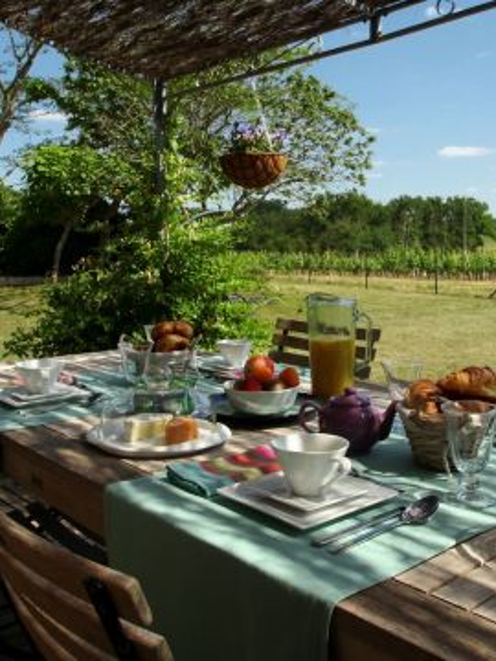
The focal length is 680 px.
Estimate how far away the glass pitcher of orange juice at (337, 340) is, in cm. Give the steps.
Endpoints: (326, 293), (329, 398)
Actual size ≈ 28.8 cm
Size in pixels = √((329 - 326)² + (398 - 293)²) = 105 px
Depth = focal length · actual size / size in pixels = 680 · 28.8 / 105 = 186.5 cm
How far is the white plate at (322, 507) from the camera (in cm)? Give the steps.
Endpoints: (217, 492), (397, 496)
Actual size ≈ 30.3 cm
Size in pixels = √((397 - 217)² + (496 - 492)²) = 180 px
Depth = focal length · actual size / size in pixels = 680 · 30.3 / 180 = 114.5 cm
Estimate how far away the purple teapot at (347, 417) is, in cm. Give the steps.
Endpoints: (299, 417), (395, 417)
Actual size ≈ 20.3 cm
Size in pixels = 395 - 299 = 96 px
Depth = focal length · actual size / size in pixels = 680 · 20.3 / 96 = 143.8 cm
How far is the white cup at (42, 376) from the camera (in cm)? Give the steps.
Endpoints: (16, 369), (62, 369)
Actual size ≈ 13.6 cm
Size in pixels = 62 - 16 = 46 px
Depth = focal length · actual size / size in pixels = 680 · 13.6 / 46 = 201.0 cm
